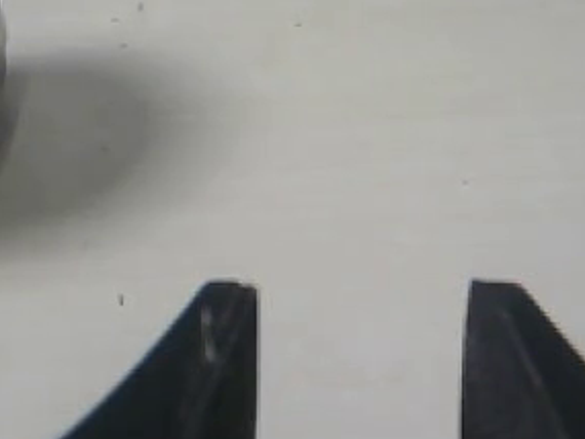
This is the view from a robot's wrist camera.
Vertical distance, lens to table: 26.8 cm
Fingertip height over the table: 17.3 cm
